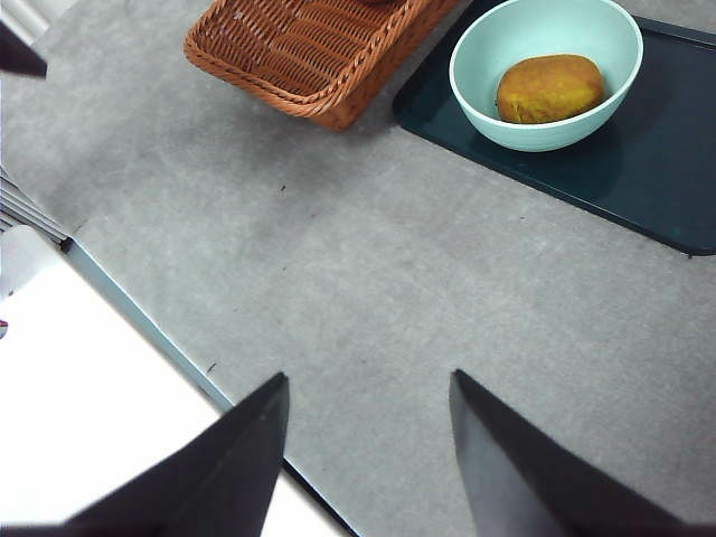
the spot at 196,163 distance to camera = 47.6cm
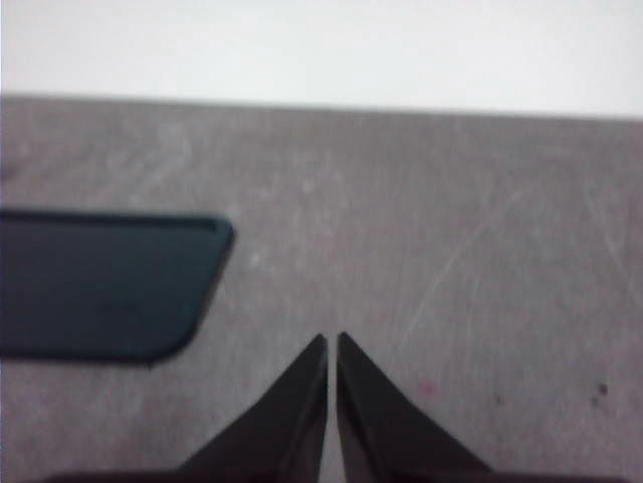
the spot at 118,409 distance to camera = 23.8cm
